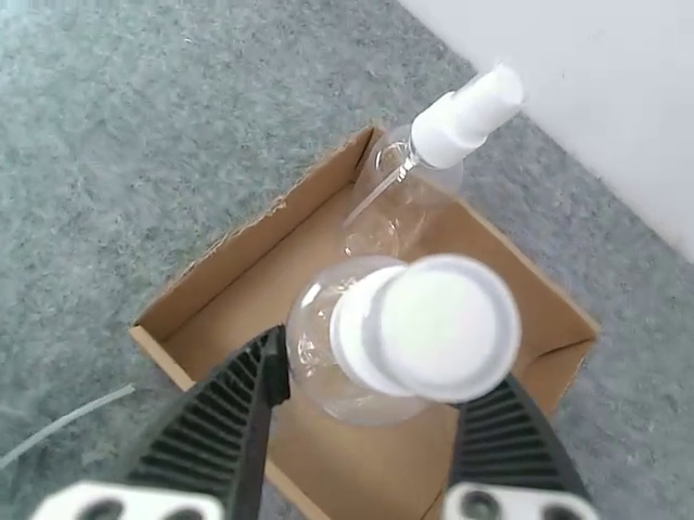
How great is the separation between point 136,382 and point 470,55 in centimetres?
33.3

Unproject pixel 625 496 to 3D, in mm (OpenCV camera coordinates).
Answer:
(160, 140, 292)

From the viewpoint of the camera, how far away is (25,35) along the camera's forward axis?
292 millimetres

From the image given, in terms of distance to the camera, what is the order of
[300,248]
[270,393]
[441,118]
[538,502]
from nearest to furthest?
[538,502] → [270,393] → [441,118] → [300,248]

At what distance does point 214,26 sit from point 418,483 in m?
0.309

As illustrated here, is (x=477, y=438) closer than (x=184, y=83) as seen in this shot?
Yes

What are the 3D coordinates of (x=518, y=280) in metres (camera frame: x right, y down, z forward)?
(0.093, 0.011, 0.281)

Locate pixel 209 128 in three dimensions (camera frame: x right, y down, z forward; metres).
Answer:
(-0.090, -0.081, 0.298)

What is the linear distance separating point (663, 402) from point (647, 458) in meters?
0.040

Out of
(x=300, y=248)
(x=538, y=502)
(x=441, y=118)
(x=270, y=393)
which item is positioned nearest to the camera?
(x=538, y=502)

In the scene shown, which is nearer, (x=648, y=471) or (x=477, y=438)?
(x=477, y=438)

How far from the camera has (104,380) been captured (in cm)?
23.7

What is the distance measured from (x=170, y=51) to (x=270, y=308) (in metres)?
0.178

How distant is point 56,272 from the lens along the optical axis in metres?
0.250

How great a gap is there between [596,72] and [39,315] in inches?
14.62

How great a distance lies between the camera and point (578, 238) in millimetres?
348

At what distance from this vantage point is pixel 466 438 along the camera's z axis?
0.310ft

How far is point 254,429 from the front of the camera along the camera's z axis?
10.0cm

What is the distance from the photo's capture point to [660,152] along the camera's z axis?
1.139ft

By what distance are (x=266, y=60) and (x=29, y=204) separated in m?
0.167

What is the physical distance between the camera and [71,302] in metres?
0.246

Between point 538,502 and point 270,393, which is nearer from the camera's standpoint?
point 538,502

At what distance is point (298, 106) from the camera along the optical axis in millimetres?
320
